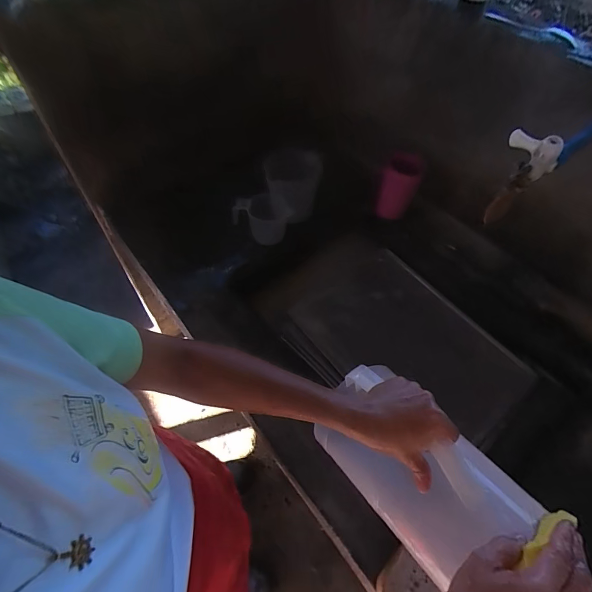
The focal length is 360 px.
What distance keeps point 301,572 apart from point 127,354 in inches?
43.67

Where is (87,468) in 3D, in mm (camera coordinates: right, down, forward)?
(-135, 111, 231)

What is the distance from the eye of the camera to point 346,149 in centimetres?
95.9

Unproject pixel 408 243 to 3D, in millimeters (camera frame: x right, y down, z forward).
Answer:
(283, -133, 900)

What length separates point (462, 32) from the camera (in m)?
0.707

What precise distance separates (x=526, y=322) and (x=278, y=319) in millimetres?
535

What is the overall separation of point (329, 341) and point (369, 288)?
0.550 feet

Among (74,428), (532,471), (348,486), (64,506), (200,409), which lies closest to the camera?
(64,506)

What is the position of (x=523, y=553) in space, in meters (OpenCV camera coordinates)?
(0.192, 0.217, 0.301)

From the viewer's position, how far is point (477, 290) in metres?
0.828

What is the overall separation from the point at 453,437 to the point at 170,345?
0.999ft

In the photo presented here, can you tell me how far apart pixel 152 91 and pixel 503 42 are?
0.720 meters

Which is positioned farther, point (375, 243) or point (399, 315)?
point (375, 243)

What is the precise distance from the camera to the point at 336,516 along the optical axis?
55.4cm

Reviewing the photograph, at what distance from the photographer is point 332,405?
14.21 inches

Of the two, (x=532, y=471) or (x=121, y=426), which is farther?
(x=532, y=471)

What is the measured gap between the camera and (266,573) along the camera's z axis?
3.524 ft

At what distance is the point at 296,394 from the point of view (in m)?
0.369

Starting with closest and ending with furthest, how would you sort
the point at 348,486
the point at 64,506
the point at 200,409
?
the point at 64,506 → the point at 348,486 → the point at 200,409

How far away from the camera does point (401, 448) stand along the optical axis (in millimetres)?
350

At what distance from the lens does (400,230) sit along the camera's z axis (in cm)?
90.2

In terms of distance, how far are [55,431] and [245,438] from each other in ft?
3.841
